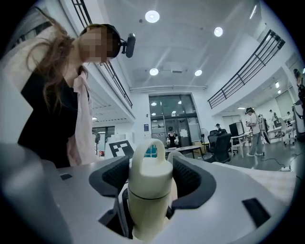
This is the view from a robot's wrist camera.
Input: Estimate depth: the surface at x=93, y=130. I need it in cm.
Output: ~468.5cm
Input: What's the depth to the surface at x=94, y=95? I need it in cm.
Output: ~206.8cm
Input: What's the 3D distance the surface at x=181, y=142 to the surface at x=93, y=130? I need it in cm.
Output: ~643.5cm
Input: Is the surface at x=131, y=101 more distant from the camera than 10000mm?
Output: No
